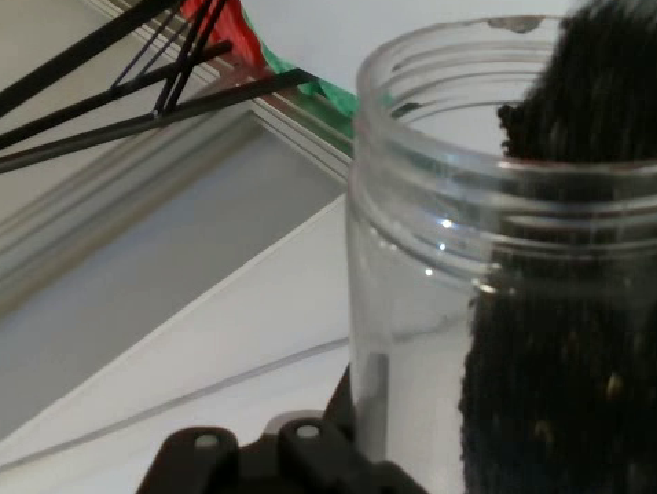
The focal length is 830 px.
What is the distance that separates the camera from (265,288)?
0.880 metres

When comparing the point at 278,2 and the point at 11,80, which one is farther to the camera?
the point at 11,80

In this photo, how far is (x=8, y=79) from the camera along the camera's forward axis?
6.123 ft

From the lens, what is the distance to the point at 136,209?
1090 millimetres

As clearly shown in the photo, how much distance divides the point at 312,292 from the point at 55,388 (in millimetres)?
301

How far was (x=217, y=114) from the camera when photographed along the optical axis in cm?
112.7

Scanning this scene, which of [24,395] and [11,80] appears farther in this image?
[11,80]

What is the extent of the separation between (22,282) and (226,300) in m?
0.313

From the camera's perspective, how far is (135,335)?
0.911 meters

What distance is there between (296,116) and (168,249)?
22.5 centimetres

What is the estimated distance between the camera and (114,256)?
104.6cm

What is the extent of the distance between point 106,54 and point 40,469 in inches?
38.49

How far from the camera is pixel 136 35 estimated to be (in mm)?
1538

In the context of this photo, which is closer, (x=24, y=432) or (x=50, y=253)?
(x=24, y=432)

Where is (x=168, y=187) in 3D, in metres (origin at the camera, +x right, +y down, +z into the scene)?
(-0.213, -0.079, 1.105)

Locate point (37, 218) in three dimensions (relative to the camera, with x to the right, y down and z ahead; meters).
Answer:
(-0.367, -0.037, 1.054)

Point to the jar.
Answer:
(436,366)

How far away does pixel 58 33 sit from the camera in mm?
1959
